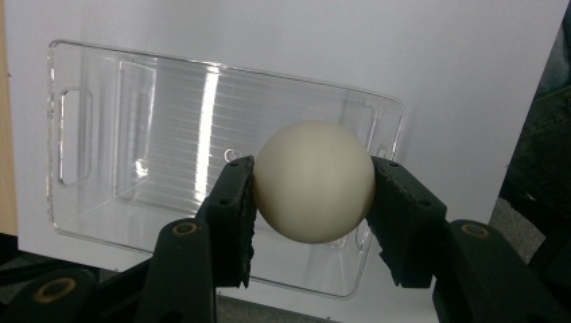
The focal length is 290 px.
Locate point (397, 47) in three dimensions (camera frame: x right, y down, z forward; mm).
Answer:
(100, -102, 260)

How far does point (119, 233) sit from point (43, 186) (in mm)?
103

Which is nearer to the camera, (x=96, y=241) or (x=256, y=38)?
(x=256, y=38)

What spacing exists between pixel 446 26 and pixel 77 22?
0.347 meters

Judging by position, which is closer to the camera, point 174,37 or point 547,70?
point 174,37

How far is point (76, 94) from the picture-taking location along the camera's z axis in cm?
30.3

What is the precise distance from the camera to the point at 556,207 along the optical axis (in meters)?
0.435

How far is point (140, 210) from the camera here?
324 millimetres

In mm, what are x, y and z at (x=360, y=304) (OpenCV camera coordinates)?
(82, 158, 322)

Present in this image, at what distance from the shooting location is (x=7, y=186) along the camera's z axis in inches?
13.41

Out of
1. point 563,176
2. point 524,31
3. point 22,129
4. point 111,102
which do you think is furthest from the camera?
point 563,176

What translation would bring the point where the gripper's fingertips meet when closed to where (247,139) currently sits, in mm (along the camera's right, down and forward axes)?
(-48, -30, 178)

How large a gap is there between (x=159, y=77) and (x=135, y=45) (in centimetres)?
3.9

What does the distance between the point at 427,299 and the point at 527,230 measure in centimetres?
77.3

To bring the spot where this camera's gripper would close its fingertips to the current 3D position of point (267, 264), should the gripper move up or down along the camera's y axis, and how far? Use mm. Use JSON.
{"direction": "down", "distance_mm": 106}

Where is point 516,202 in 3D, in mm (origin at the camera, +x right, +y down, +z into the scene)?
(364, 64, 457)

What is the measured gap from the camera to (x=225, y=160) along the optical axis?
0.980 ft

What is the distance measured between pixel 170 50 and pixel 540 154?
1.565 feet

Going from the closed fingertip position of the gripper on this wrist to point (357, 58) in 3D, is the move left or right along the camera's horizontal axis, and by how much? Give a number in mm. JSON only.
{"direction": "right", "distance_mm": 56}

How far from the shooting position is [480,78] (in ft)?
0.845

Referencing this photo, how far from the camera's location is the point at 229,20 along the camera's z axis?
27.0cm

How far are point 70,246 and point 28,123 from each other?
14.9 cm

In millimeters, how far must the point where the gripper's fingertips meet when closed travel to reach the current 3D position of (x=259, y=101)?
184

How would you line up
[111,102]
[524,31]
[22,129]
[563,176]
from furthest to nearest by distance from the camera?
[563,176], [22,129], [111,102], [524,31]

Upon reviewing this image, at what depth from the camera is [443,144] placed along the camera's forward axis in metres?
0.274

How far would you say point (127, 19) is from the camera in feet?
0.919

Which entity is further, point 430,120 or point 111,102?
point 111,102
